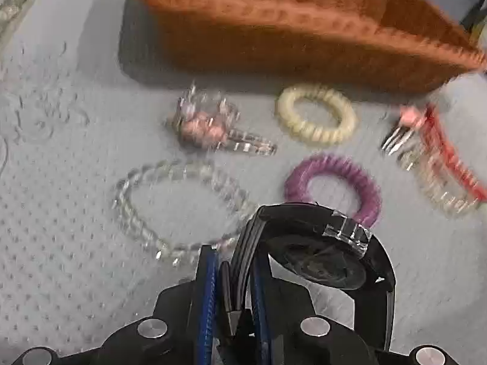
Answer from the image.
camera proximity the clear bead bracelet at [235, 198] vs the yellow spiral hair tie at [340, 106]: the clear bead bracelet
